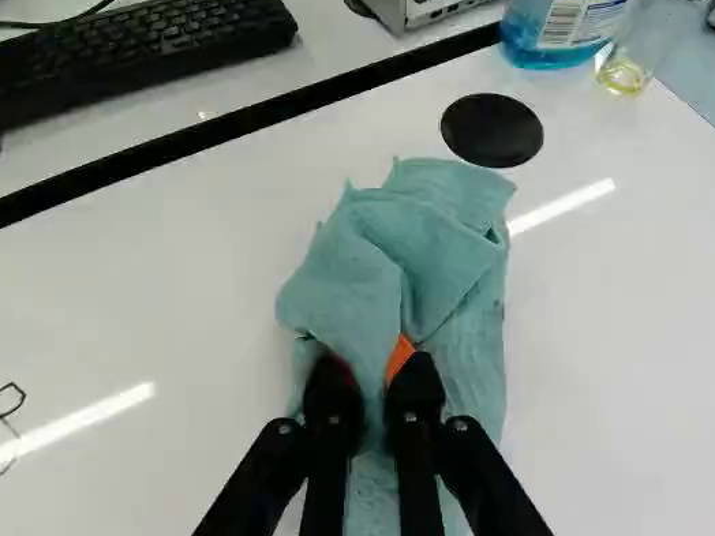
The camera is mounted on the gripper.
Please tell me whether the spot at (x=304, y=27) or the spot at (x=164, y=184) is farther from the camera.
the spot at (x=304, y=27)
ok so the spot at (x=266, y=276) and the spot at (x=620, y=128), which one is further away from the camera in this shot
the spot at (x=620, y=128)
Quick one: depth of the spot at (x=595, y=479), in m?
0.176 metres
How far away from the viewer does the spot at (x=194, y=420) sit, in m?
0.201 metres
What's the depth to the spot at (x=78, y=392), in m?
0.211 metres
Now find how far the spot at (x=595, y=479) is from the spot at (x=194, y=420). I need it in m.
0.244 metres
Any idea how far the spot at (x=620, y=128) is from the spot at (x=78, y=392), in m?
0.476 metres
